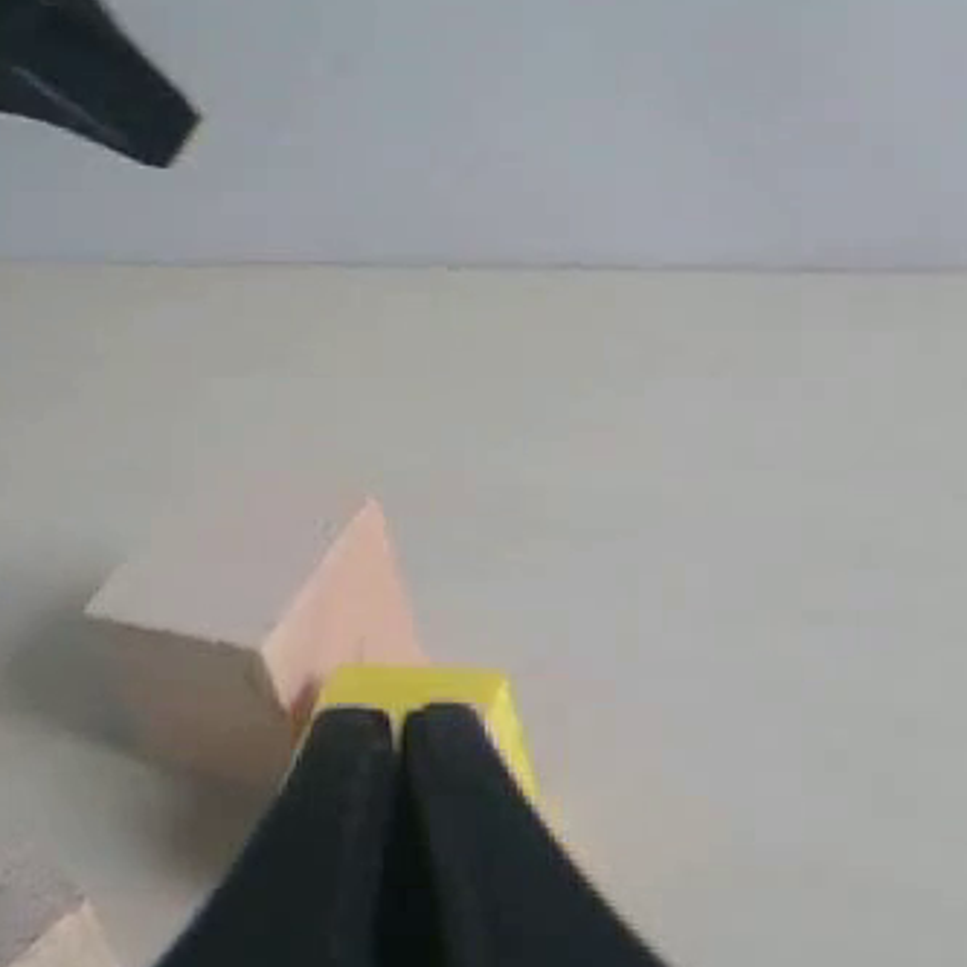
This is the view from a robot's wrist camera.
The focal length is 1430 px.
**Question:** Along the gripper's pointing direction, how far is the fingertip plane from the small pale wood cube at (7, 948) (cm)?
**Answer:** 25cm

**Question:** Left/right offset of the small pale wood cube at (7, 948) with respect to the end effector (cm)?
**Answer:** Left by 11cm

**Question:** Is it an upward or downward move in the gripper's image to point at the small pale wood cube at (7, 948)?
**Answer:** Down

